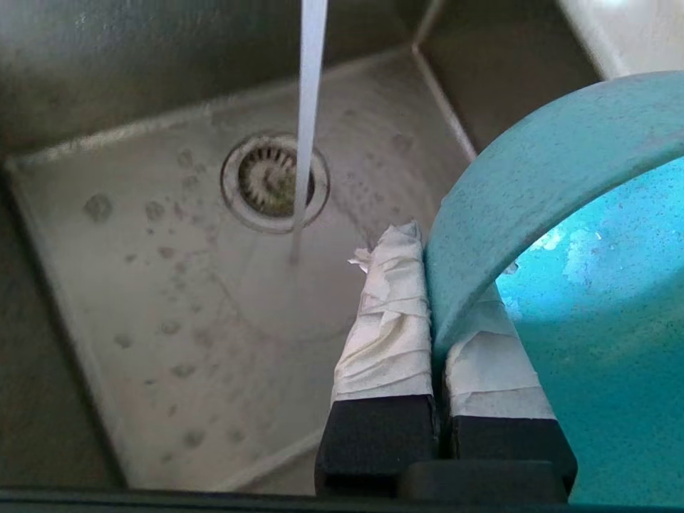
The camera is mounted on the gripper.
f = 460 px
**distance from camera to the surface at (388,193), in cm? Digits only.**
54

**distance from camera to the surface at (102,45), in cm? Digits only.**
40

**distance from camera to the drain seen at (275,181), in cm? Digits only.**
53

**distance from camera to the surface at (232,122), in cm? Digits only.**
53

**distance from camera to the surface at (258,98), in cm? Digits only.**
54

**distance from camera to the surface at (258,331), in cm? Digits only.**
48

